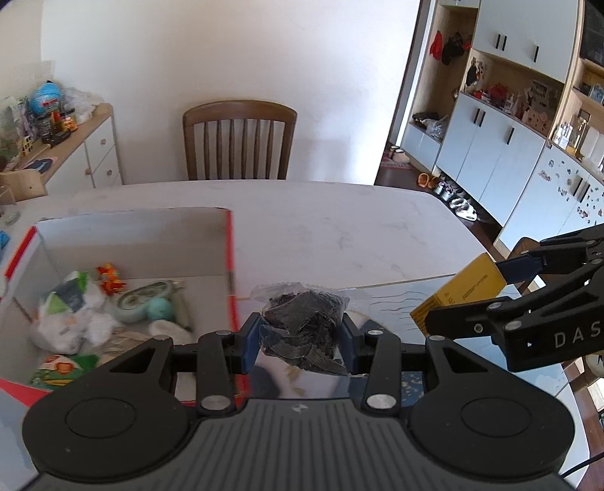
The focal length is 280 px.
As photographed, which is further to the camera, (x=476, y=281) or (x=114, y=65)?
(x=114, y=65)

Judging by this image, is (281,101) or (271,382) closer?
(271,382)

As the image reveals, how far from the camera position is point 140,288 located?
0.313 meters

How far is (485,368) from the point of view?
0.067 metres

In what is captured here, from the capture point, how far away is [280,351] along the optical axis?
0.462 ft

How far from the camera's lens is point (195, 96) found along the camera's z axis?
95.9cm

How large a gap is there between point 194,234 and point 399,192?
0.491m

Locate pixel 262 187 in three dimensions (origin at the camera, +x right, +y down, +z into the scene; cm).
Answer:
(-7.4, -12.9, 55.8)

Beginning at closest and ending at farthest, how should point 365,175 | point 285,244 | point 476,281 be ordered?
point 476,281 < point 285,244 < point 365,175

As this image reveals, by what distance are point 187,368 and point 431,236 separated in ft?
1.753

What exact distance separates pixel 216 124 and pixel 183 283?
88.1 centimetres

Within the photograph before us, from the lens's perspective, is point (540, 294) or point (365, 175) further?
point (365, 175)

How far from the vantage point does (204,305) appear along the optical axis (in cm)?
33.4

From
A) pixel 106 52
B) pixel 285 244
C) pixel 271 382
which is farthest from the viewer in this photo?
pixel 106 52

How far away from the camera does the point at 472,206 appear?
2.133m

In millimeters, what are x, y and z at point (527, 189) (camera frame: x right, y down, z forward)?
(1643, -448, 1503)

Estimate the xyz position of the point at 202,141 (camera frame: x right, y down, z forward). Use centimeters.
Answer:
(-39.0, -44.3, 103.1)

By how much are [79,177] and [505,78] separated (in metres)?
3.052

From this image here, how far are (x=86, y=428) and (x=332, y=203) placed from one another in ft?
1.759

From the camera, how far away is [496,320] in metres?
0.102

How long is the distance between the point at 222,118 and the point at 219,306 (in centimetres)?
89.7

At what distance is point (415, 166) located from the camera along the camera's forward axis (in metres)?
2.745

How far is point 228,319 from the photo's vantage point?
0.324 metres
